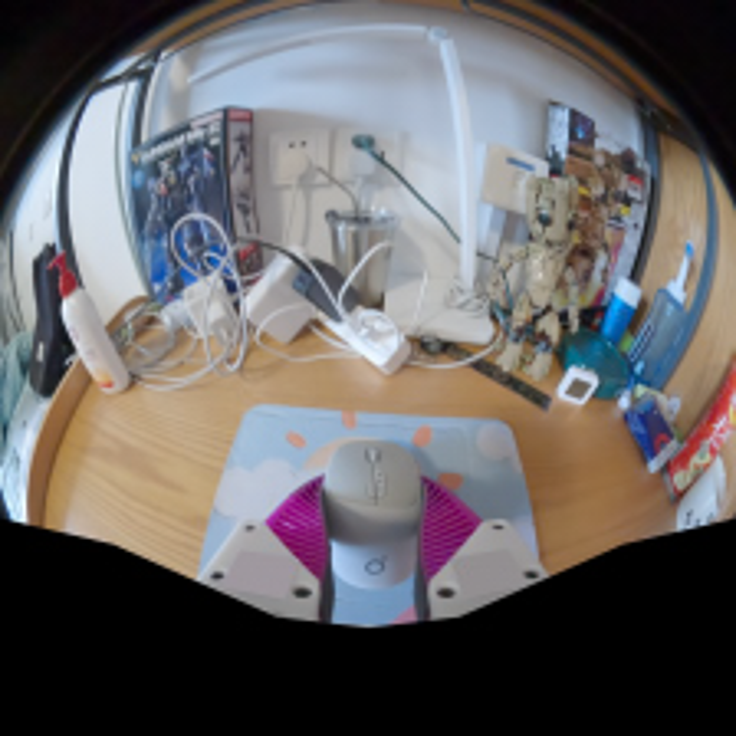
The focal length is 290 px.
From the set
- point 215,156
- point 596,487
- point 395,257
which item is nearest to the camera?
point 596,487

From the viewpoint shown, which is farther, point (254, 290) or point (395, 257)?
point (395, 257)

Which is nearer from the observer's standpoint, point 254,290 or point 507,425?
point 507,425

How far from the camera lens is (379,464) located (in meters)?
0.137

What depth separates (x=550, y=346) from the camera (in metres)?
0.283

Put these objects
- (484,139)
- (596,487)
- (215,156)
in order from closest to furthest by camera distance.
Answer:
(596,487), (215,156), (484,139)

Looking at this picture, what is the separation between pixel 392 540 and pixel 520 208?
1.238 ft

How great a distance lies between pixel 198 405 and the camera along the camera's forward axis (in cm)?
26.2

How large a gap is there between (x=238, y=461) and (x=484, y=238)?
413mm

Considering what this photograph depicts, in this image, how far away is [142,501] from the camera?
174mm

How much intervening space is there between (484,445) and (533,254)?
226 millimetres

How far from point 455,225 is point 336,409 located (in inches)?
11.76

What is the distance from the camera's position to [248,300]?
0.926 feet

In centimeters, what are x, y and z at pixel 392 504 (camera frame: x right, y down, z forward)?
(1.1, 6.1, 11.7)

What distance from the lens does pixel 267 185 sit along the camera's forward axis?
0.332 meters

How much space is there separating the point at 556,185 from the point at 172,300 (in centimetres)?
55.5

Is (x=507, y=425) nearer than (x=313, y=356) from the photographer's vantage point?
Yes

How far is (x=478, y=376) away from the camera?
30.7cm

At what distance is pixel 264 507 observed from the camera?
0.631 feet

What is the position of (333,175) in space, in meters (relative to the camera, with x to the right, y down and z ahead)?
(-0.047, -0.256, 0.321)

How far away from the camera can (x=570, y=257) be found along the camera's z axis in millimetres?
304

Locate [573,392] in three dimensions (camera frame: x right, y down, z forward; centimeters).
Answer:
(23.8, 3.0, 27.1)

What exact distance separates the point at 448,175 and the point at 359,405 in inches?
12.56
